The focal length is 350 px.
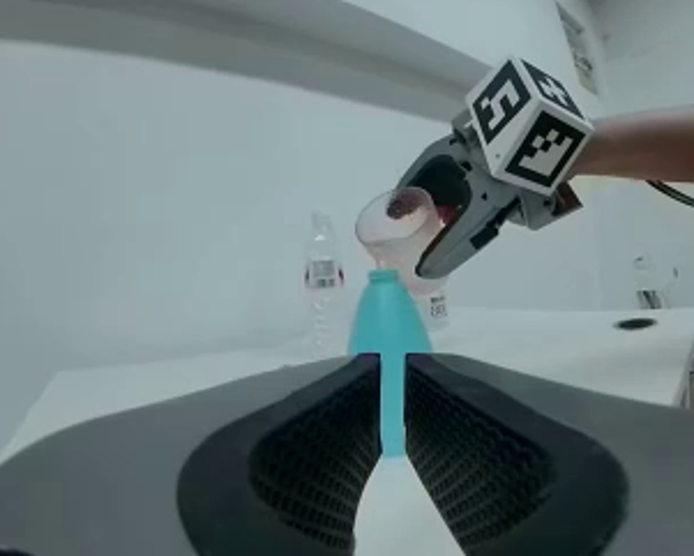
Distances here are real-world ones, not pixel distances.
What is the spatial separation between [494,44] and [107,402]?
1334mm

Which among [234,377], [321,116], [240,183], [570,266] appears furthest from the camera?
[570,266]

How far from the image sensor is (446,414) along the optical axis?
97 mm

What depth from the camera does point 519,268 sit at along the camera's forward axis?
1.217 m

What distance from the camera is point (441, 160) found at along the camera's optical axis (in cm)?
31.0

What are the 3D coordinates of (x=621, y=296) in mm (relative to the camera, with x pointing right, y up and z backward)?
(1686, -207, -1816)

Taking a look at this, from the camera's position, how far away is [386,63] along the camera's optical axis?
0.856 metres

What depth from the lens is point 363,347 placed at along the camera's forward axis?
0.274 m

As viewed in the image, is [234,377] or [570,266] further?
[570,266]

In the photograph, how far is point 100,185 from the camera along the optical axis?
530mm

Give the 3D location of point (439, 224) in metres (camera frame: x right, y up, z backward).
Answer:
(0.085, 0.047, -0.309)

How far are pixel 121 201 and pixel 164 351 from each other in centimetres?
26.8

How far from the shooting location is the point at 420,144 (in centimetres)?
93.0

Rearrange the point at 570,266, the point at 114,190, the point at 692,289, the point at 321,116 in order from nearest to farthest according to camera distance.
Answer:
the point at 114,190
the point at 321,116
the point at 570,266
the point at 692,289

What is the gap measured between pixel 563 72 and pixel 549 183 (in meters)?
1.622

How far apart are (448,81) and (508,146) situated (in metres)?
0.991

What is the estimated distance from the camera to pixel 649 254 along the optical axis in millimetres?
1854

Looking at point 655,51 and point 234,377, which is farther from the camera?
point 655,51

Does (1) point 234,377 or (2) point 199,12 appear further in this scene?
(2) point 199,12

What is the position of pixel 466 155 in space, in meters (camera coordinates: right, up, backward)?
(0.108, 0.107, -0.284)

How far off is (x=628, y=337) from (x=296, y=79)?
811mm

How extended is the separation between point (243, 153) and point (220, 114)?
9.3 centimetres

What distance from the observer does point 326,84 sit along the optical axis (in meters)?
0.756
